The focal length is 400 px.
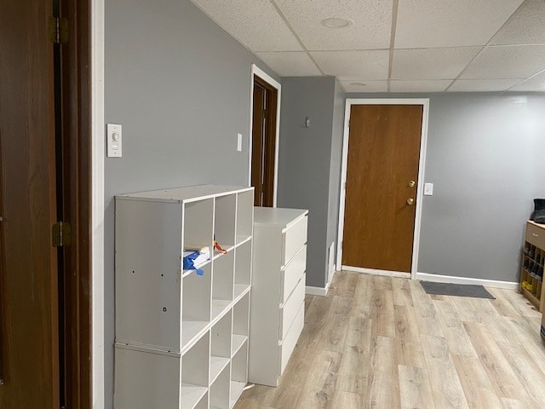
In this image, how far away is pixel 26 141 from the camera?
1.42 m

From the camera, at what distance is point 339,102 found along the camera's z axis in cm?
440

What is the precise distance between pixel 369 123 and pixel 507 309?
2.42m

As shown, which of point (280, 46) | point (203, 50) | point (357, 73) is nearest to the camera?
point (203, 50)

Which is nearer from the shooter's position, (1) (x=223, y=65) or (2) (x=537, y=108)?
(1) (x=223, y=65)

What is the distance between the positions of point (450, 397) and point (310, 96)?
2785mm

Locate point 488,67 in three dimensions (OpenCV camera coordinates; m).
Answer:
(1.75, -1.11, 3.28)

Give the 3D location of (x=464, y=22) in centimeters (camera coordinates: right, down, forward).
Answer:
(108, -102, 227)

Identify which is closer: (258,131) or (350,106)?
(258,131)

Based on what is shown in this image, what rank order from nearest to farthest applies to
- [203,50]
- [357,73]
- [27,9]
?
[27,9]
[203,50]
[357,73]

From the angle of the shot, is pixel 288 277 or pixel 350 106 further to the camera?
pixel 350 106

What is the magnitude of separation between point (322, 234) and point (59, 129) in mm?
3000

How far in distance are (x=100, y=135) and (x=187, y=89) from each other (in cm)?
76

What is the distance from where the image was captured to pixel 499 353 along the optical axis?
296 cm

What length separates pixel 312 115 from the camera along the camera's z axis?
3.97 m

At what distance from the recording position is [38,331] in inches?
58.3

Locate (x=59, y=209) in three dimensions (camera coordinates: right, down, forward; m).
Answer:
(-0.77, 0.02, 1.46)

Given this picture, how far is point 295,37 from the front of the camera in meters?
2.67

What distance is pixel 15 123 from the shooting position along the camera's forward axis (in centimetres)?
143

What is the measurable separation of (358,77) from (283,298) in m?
2.43

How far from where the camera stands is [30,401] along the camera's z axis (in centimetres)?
153

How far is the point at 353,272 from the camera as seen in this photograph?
16.4 ft

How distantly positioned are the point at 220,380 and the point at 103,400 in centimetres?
67
